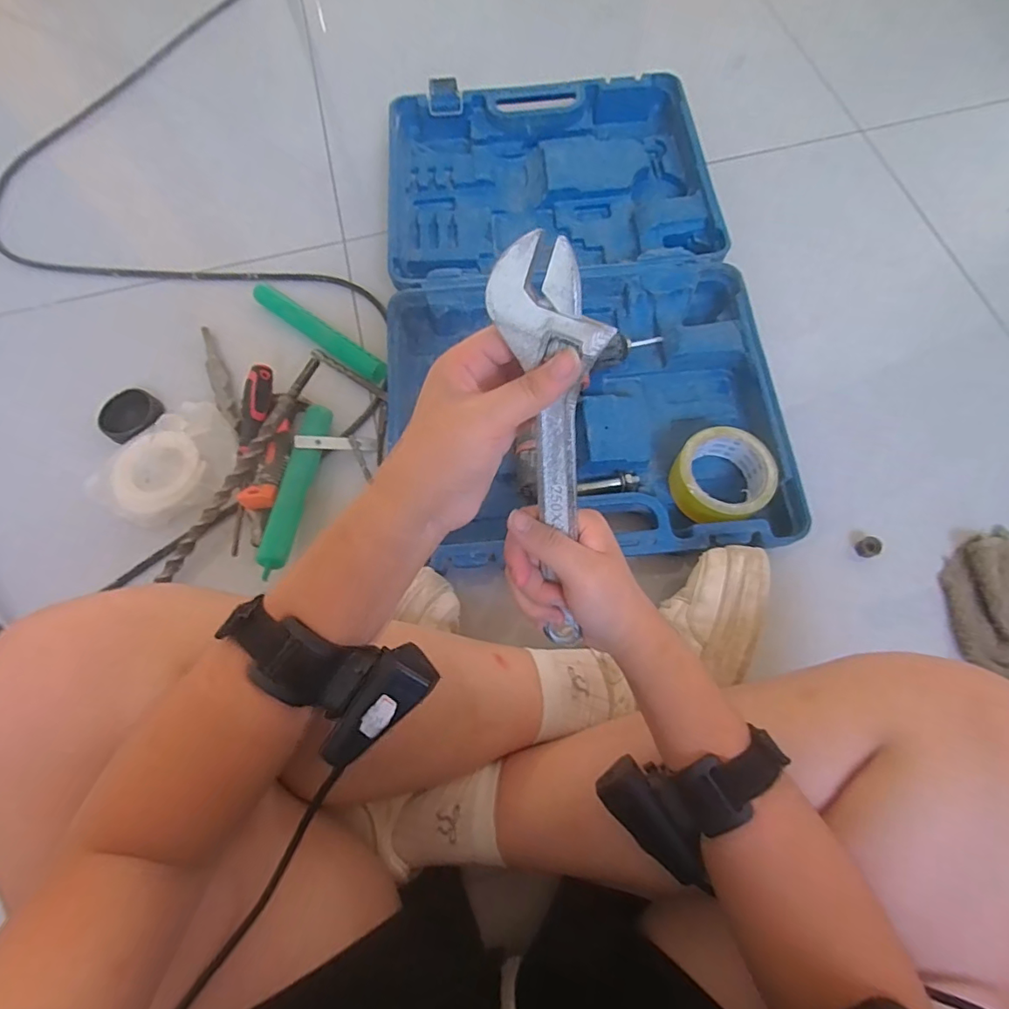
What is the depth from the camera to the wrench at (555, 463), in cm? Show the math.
Edge pixels: (505, 249), (579, 639)
Physical size across the view ~ 22.8 cm
Size in pixels = sqrt((579 - 505)**2 + (639 - 249)**2) = 397 px
Focal length ~ 520 px
Depth = focal length * physical size / size in pixels = 520 * 22.8 / 397 = 29.9 cm
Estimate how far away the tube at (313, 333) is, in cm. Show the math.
Edge pixels: (253, 289), (385, 378)
Physical size across the view ~ 21.0 cm
Size in pixels = sqrt((385 - 253)**2 + (378 - 289)**2) = 159 px
Depth = focal length * physical size / size in pixels = 520 * 21.0 / 159 = 68.7 cm
